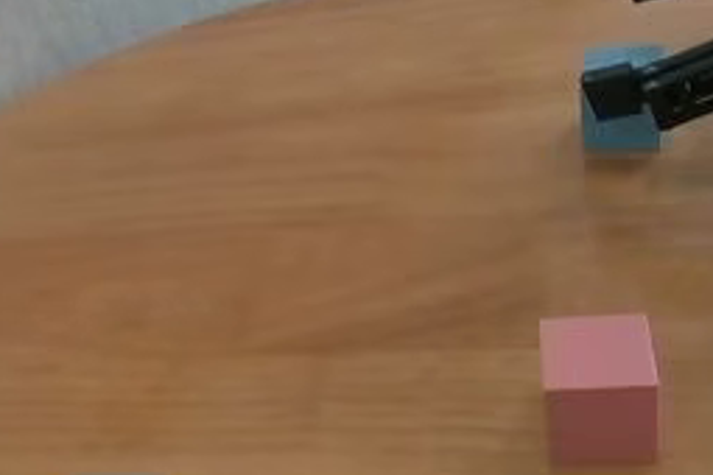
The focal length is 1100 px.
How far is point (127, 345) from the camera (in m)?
0.411
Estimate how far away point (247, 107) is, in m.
0.531
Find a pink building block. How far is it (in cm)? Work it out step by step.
Position in the image: (602, 386)
Endpoints: (599, 317), (599, 462)
Size in the image = 462 - 317 = 145 px
Physical size: about 4.2 cm
Depth = focal length * physical size / size in the image = 1100 * 4.2 / 145 = 31.9 cm
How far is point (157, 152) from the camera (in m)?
0.518
